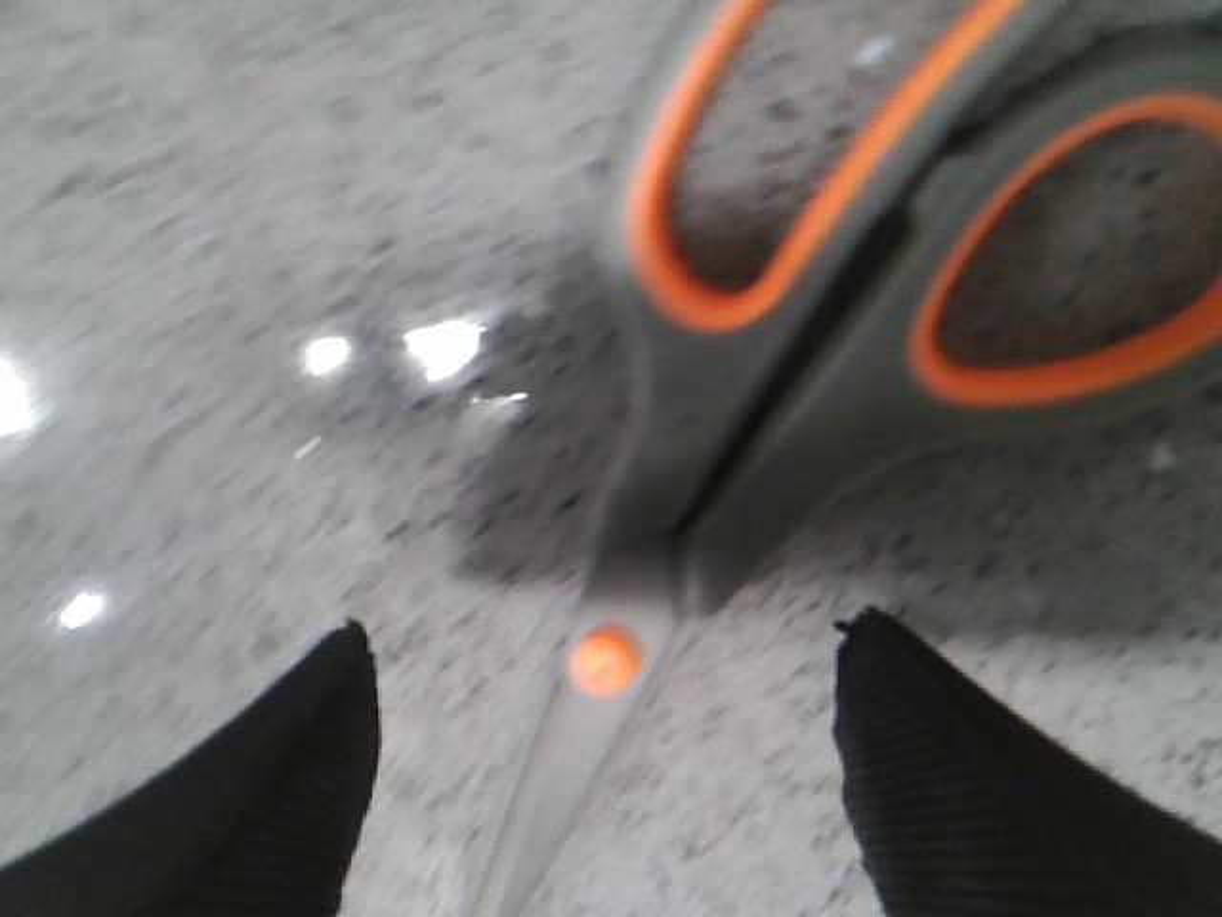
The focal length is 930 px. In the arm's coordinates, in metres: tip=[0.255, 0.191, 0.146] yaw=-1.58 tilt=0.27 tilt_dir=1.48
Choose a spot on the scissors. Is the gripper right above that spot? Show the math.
Scissors: at (800, 344)
Going straight down, the gripper lands at: (672, 580)
Error right in the image ≈ 0.019 m
Error up in the image ≈ 0.038 m
Image right, in the arm's axes = (cos(yaw), sin(yaw)) = (cos(-1.58), sin(-1.58)) = (-0.009, -1.000)
Image up, in the arm's axes = (-sin(yaw), cos(yaw)) = (1.000, -0.009)
Move = error right * image right + error up * image up = 0.019 * (-0.009, -1.000) + 0.038 * (1.000, -0.009) = (0.038, -0.019) m
New position = tip + move = (0.255, 0.191) + (0.038, -0.019) = (0.293, 0.172) m
Length of the move = sqrt(0.038^2 + (-0.019)^2) = 0.042 m
Lined up (within 0.02 m)? 0.042 >= 0.02, so no
